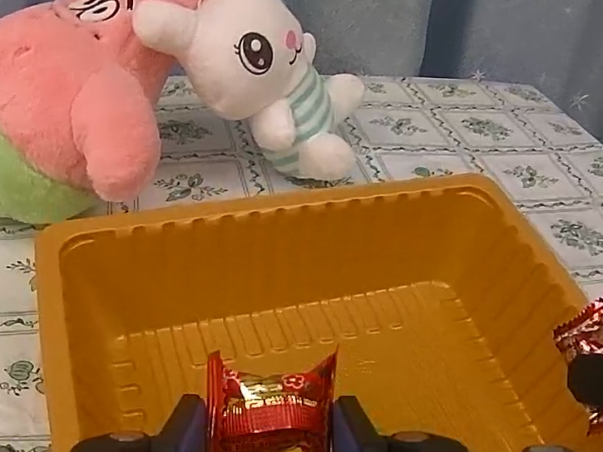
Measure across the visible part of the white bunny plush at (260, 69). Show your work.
Physical size ≈ 16.0 cm
Opposite edges: (198, 6), (354, 164)
Apparent size = √((354 − 198)² + (164 − 6)²) = 222 px
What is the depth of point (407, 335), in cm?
36.2
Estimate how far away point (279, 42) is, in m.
0.416
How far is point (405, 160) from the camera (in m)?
0.521
